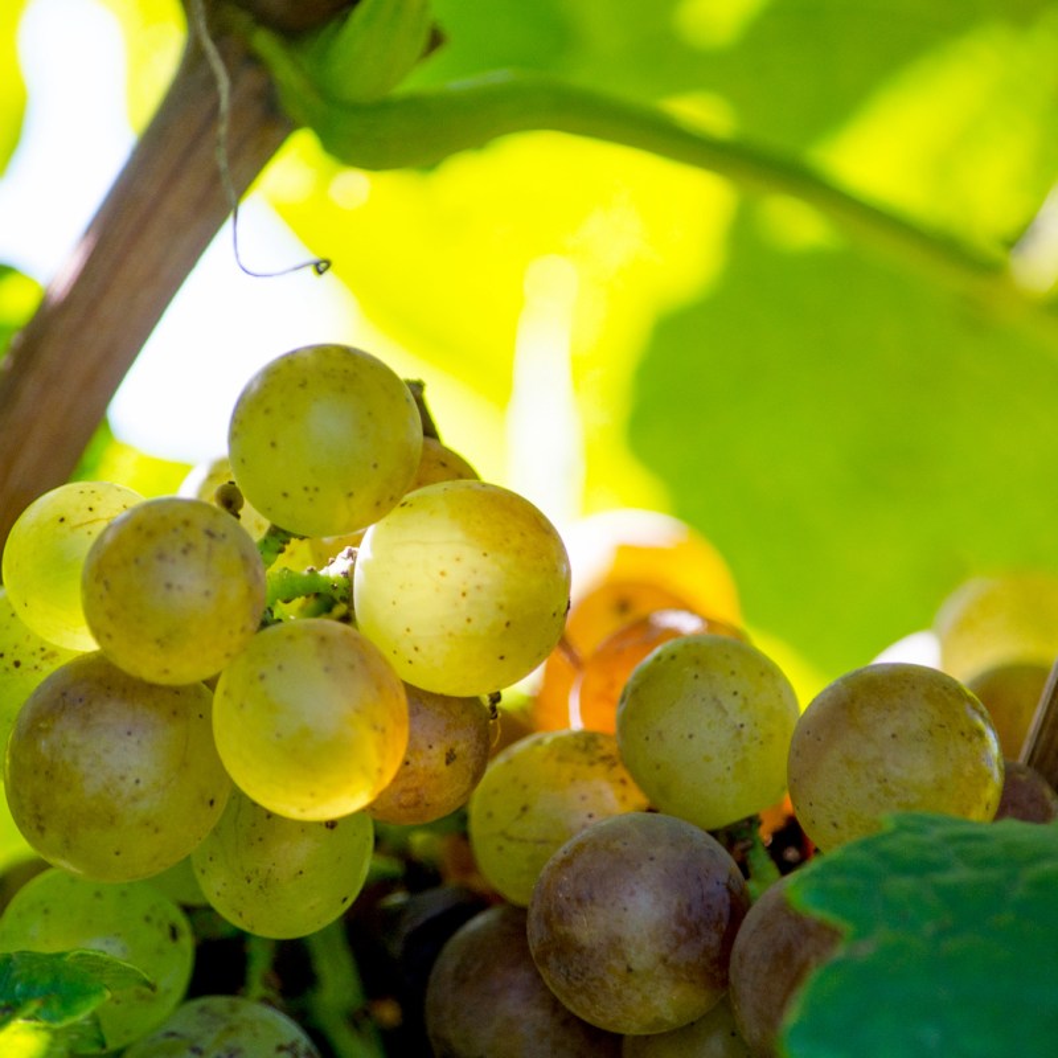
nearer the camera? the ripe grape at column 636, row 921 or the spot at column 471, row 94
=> That would be the ripe grape at column 636, row 921.
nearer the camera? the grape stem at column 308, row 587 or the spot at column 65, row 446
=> That would be the grape stem at column 308, row 587.
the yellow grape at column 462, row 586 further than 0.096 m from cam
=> Yes.
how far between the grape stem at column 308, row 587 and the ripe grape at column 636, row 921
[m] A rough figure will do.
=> ~0.04 m
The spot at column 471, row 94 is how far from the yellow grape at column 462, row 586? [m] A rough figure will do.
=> Approximately 0.07 m.
